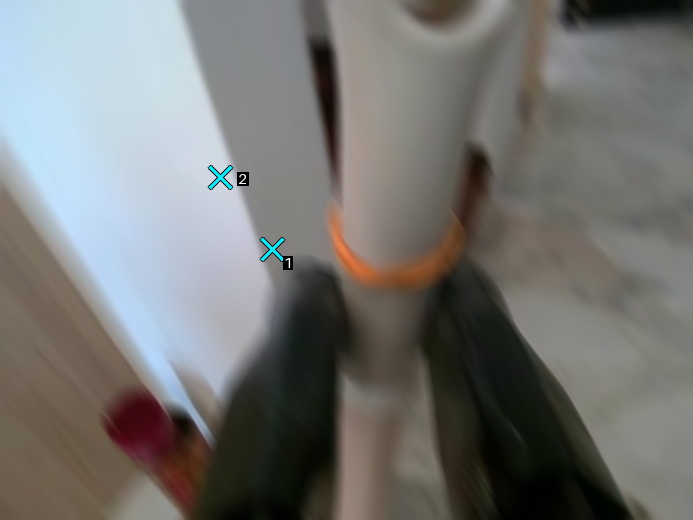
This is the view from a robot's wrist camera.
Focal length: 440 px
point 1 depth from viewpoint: 44.2 cm
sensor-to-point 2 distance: 38.7 cm
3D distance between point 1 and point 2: 9.1 cm
